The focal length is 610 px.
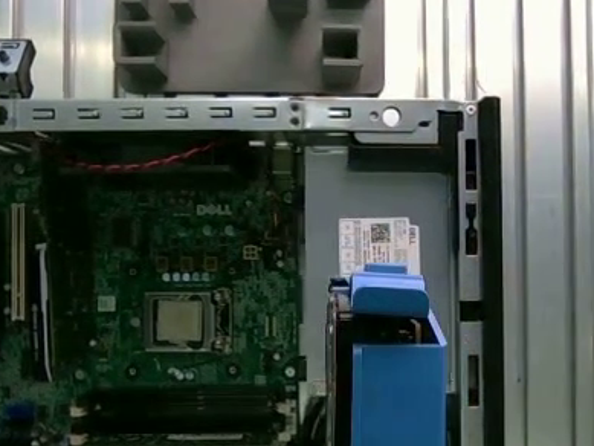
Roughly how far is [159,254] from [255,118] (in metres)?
0.188

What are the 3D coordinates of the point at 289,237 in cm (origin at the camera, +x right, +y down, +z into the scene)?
(-0.5, 1.1, 45.9)

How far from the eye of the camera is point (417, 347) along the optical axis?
12.5 centimetres

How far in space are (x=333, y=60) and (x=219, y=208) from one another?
138 millimetres

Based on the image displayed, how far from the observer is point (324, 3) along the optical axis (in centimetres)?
48.0

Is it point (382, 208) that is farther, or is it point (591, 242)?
point (591, 242)

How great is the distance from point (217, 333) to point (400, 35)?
0.899 feet

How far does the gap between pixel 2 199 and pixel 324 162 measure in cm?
27.7

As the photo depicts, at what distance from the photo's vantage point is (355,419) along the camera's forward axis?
12.4 cm

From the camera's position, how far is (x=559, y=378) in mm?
464

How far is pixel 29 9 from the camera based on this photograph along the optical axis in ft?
1.619

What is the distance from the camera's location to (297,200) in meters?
0.459

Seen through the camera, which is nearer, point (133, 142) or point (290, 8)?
point (133, 142)

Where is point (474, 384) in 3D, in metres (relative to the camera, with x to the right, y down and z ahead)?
(0.091, 0.083, 0.302)

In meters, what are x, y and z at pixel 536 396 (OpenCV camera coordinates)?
(0.192, 0.139, 0.464)

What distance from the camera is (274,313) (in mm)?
457

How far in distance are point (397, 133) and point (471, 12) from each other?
234mm

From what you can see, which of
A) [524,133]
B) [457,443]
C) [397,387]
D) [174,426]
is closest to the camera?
[397,387]

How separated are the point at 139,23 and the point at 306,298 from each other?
250 mm

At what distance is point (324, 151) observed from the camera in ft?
1.052

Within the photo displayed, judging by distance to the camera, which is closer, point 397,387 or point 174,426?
point 397,387

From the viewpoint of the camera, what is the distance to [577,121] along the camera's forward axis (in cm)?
47.5

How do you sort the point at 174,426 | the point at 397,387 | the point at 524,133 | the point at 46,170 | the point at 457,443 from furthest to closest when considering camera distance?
the point at 524,133, the point at 174,426, the point at 46,170, the point at 457,443, the point at 397,387
